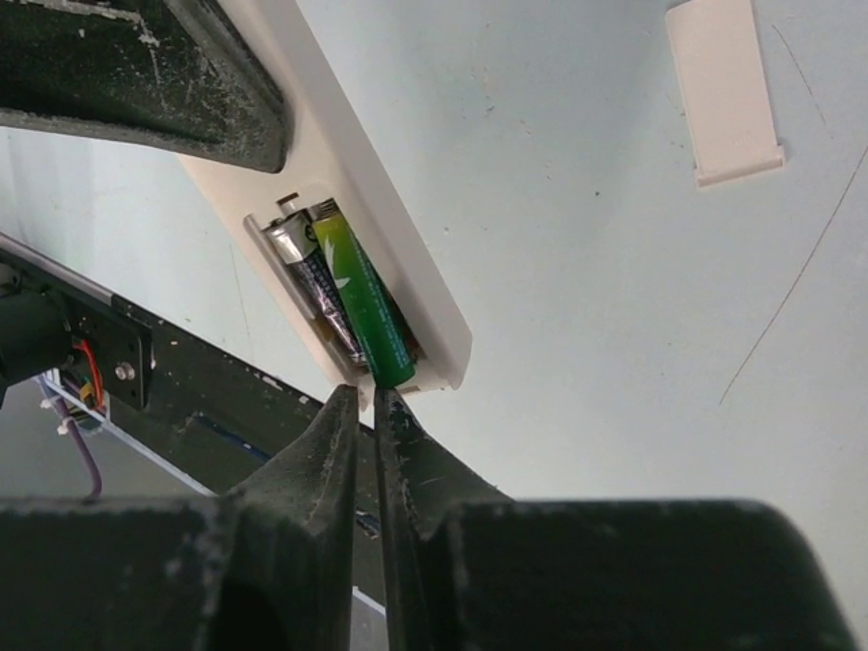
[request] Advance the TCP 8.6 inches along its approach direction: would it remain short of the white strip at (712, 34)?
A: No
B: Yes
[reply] A
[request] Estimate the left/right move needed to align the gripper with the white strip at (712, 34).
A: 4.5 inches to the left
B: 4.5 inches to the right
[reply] B
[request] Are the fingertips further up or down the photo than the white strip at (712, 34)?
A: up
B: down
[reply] B
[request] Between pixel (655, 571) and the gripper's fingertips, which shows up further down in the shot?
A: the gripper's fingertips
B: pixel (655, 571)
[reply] B
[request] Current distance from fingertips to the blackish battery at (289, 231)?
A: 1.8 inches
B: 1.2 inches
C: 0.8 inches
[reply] A
